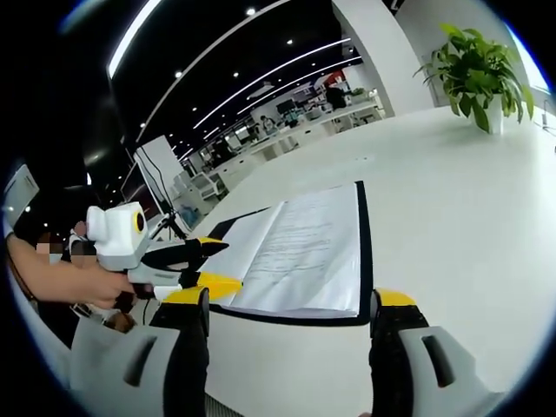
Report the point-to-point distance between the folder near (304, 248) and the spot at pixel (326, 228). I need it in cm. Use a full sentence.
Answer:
Measured in 3D, the distance from the folder near (304, 248) to the spot at pixel (326, 228) is 5.2 cm.
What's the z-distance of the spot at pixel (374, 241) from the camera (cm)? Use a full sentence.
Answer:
The spot at pixel (374, 241) has a depth from the camera of 23.4 cm.
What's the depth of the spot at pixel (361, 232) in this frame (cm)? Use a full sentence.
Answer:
Measured from the camera, the spot at pixel (361, 232) is 25.8 cm away.
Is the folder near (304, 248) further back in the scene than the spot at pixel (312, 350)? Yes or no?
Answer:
yes
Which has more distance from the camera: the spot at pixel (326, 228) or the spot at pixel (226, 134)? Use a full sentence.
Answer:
Between the spot at pixel (226, 134) and the spot at pixel (326, 228), the one lying at greater depth is the spot at pixel (226, 134).
